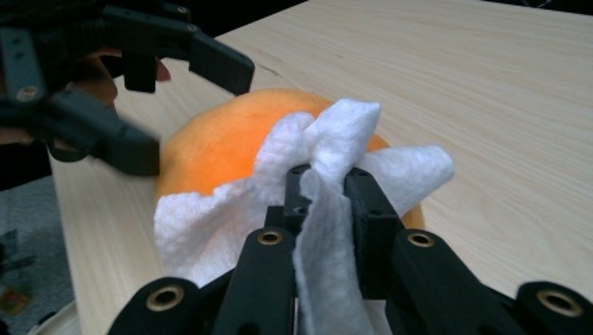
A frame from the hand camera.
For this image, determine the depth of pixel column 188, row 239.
9.9 cm.
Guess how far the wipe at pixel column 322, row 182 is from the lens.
8.8 cm.
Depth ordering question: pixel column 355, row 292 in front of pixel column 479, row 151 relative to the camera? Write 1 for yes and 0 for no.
1
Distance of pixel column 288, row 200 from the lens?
8.2 cm.
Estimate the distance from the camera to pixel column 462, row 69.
32.9 cm.
